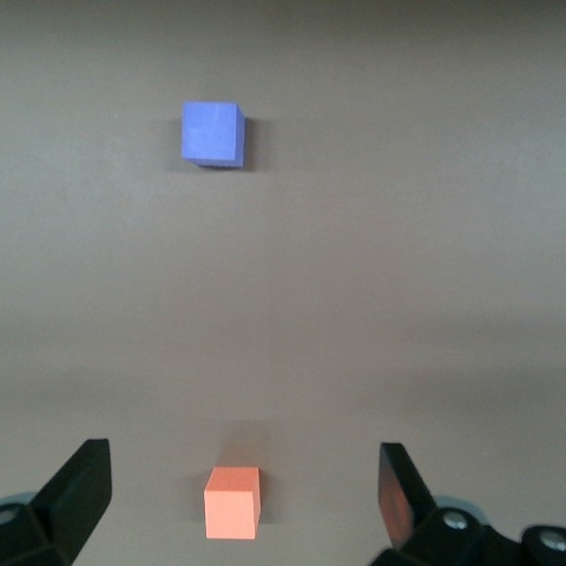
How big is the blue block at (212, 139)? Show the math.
Physical size ≈ 6.7 cm
Edges: (212, 165), (214, 102)
Size in the image = √((214 − 212)² + (165 − 102)²) = 63 px
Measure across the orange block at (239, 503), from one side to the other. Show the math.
Physical size ≈ 6.6 cm
Edges: (205, 503), (260, 503)
Size in the image = 260 − 205 = 55 px
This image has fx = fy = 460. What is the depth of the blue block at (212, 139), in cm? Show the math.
Distance = focal length × physical size ÷ size in the image = 460 × 6.7 ÷ 63 = 48.9 cm
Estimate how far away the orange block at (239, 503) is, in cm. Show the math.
Distance = focal length × physical size ÷ size in the image = 460 × 6.6 ÷ 55 = 55.2 cm
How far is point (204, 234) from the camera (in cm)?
56.7
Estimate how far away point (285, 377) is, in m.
0.584
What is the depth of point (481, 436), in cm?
57.8
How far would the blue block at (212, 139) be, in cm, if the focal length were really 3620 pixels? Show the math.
Distance = focal length × physical size ÷ size in the image = 3620 × 6.7 ÷ 63 = 385.0 cm
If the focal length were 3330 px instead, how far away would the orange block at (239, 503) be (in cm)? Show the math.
Distance = focal length × physical size ÷ size in the image = 3330 × 6.6 ÷ 55 = 399.6 cm
